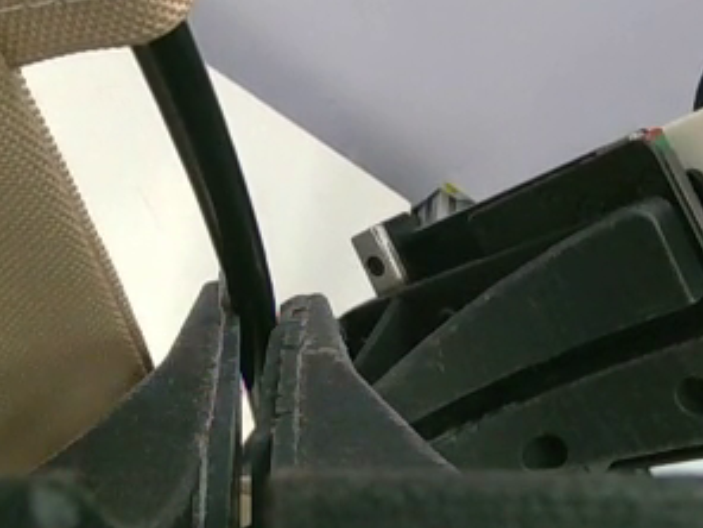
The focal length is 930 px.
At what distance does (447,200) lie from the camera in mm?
771

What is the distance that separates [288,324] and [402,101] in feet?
1.991

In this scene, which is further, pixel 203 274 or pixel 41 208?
pixel 203 274

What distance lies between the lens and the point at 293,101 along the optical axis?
0.725m

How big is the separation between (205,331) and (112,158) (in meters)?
0.465

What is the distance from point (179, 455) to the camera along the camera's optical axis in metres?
0.083

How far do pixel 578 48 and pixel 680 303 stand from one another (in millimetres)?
520

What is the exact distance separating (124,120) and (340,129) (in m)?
0.208

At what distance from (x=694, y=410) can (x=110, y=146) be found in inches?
17.67

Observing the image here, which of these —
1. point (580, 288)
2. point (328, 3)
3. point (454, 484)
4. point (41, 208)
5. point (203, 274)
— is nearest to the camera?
point (454, 484)

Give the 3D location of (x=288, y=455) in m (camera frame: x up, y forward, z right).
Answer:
(-0.017, 0.082, -0.006)

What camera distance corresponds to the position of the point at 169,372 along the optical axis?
10.6cm

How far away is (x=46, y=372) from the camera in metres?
0.143

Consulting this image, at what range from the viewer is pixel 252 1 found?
66.5cm

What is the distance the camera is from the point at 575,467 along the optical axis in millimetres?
194

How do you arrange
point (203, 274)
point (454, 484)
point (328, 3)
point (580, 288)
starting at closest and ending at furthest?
point (454, 484) → point (580, 288) → point (203, 274) → point (328, 3)

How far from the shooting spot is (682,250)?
0.595 ft

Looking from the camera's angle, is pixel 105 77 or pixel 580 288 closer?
pixel 580 288

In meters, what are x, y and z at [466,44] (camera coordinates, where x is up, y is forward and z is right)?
(0.160, 0.671, 0.084)

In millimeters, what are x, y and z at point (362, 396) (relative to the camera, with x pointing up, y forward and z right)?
(-14, 99, 1)

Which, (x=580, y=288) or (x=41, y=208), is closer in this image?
(x=41, y=208)

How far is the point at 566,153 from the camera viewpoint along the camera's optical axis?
2.404ft

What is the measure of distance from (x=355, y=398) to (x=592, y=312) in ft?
0.329
